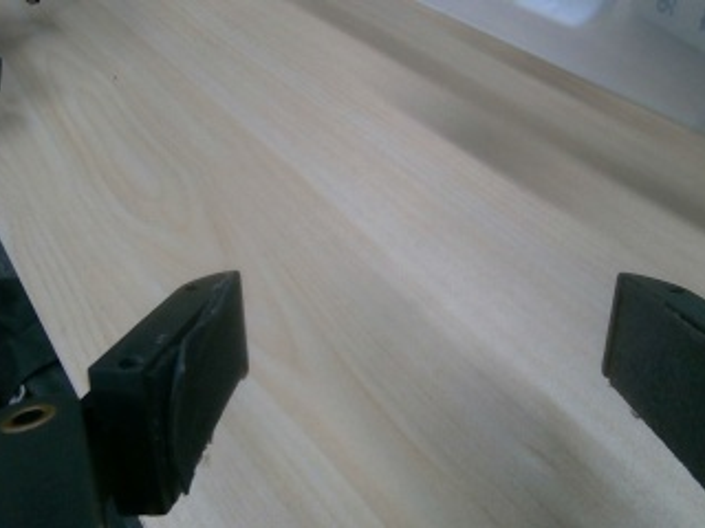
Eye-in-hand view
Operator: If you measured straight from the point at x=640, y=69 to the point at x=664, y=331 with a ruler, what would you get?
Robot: about 14.9 centimetres
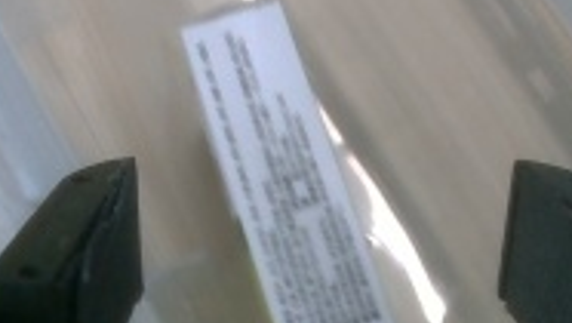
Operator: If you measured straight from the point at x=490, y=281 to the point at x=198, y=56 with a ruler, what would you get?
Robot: about 15.5 centimetres
